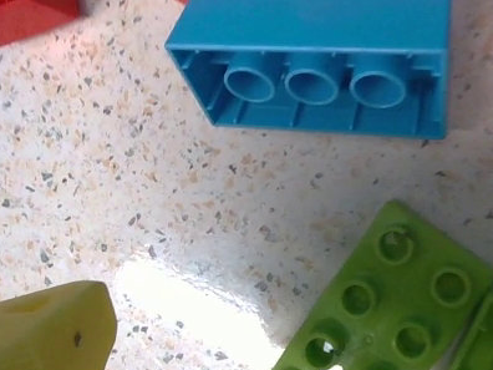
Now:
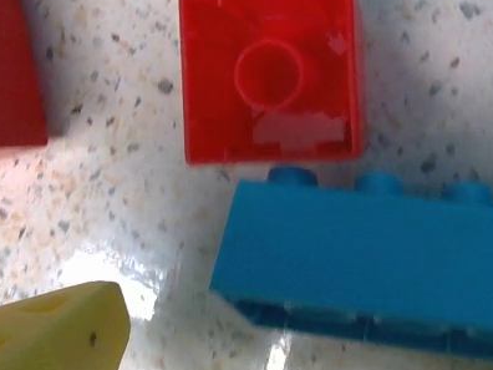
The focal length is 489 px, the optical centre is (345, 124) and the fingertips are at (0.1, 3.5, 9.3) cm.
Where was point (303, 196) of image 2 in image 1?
out of view
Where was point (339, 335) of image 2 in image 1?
[272, 125]
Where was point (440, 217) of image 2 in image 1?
out of view
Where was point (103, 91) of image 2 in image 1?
out of view
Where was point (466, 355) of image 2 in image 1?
[369, 133]
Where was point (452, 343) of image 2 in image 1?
[356, 117]
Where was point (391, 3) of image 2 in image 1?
out of view
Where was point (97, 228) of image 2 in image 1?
[111, 80]
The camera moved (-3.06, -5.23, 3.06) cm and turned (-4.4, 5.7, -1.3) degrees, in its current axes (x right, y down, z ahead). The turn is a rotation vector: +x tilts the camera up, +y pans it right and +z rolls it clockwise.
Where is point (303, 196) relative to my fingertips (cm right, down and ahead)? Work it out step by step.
Same point in image 1: out of view, so can't triangulate
Estimated depth ≈ 8.0 cm
Right of the camera = (x − centre x) × depth / focal length = (303 − 345) × 8.0 / 489 = -0.7 cm
Down from the camera = (y − centre y) × depth / focal length = (196 − 124) × 8.0 / 489 = 1.2 cm
From the fingertips = (right, down, depth) − fingertips = (-0.7, 1.2, 8.0) − (0.1, 3.5, 9.3) = (-0.8, -2.3, -1.3) cm
Between the fingers? no
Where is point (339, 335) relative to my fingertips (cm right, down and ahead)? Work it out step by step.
Same point in image 1: (272, 125)
Lens distortion: small
Corrected for the turn = (272, 125) rotated by (4.4, -5.7, 1.3) degrees = (221, 85)
Disparity in y = 85 − 335 = -250 px
Pixels from centre = 85 − 124 = -39 px
Depth = (focal length × move down − pixels from centre × move ahead) / disparity = (489 × (-5.23) − (-39) × 3.06) / (-250) = (-2557.47 − (-119.34)) / (-250) = -2438.13 / (-250) = 9.8 cm
Right of the camera = (x − centre x) × depth / focal length = (339 − 345) × 9.8 / 489 = -0.1 cm
Down from the camera = (y − centre y) × depth / focal length = (335 − 124) × 9.8 / 489 = 4.2 cm
From the fingertips = (right, down, depth) − fingertips = (-0.1, 4.2, 9.8) − (0.1, 3.5, 9.3) = (-0.2, 0.7, 0.5) cm
Between the fingers? yes
